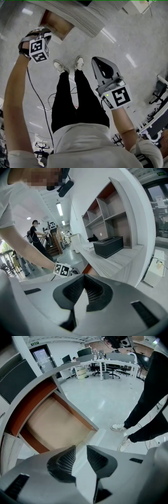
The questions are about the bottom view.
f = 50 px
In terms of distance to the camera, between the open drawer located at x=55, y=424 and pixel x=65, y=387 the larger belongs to pixel x=65, y=387.
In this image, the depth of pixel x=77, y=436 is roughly 20.3 centimeters.
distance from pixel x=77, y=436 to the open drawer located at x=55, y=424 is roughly 10.2 centimeters
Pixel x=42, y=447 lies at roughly 12.9 centimeters from the camera.
